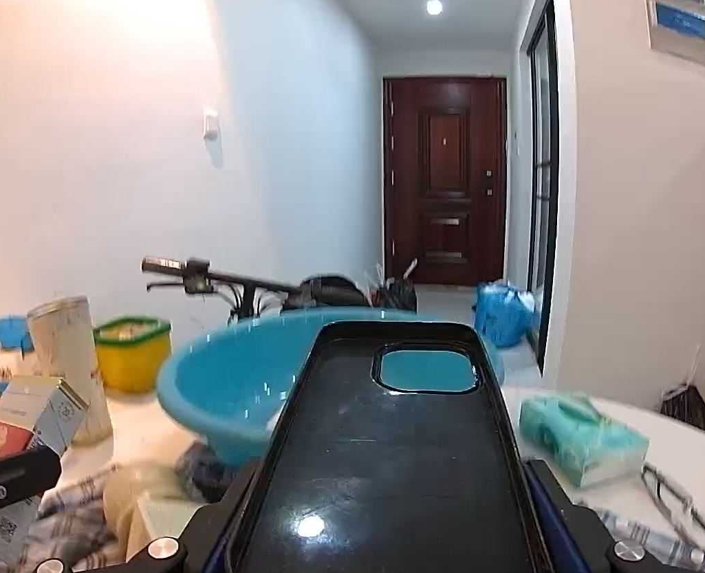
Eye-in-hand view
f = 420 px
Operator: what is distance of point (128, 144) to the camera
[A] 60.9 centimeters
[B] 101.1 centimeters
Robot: [B]
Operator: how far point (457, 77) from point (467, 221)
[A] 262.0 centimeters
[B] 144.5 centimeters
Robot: [B]
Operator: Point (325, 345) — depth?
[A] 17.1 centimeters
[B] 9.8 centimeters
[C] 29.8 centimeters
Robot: [A]
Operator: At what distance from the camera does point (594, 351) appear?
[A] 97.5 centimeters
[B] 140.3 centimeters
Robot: [B]
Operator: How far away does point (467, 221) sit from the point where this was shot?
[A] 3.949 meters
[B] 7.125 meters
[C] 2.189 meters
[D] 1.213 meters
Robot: [A]
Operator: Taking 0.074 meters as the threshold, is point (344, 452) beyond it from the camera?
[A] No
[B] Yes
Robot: [B]
